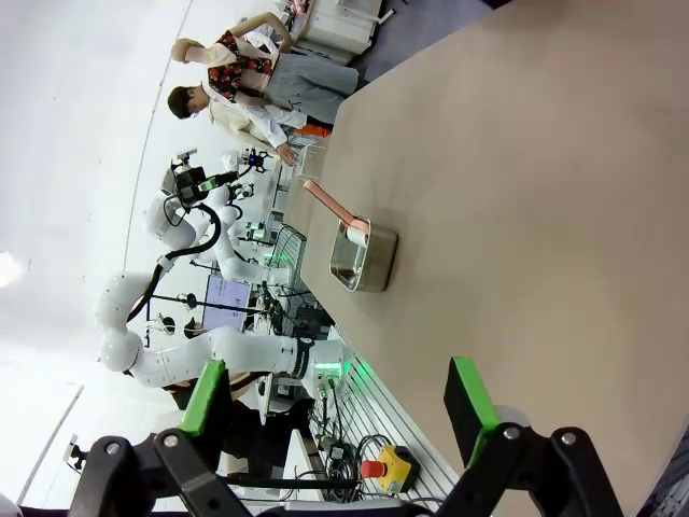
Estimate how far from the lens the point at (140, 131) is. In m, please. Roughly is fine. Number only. 3.9
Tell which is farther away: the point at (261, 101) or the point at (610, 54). point at (261, 101)
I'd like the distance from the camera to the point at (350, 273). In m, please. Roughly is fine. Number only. 0.8
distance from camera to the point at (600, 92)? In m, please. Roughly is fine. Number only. 0.3
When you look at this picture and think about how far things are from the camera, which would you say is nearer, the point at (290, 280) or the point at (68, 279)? point at (290, 280)
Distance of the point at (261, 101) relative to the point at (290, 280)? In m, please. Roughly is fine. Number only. 1.1
